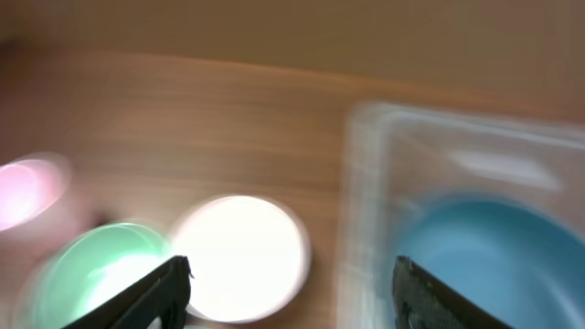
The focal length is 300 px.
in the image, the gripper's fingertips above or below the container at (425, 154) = below
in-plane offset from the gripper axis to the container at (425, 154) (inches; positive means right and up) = (5.2, -1.9)
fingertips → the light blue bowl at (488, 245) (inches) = 11.3
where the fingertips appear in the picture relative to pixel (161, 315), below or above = above
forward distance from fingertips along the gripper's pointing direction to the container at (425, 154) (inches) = 7.9
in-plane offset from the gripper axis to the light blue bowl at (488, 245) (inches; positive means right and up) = (7.8, -5.2)
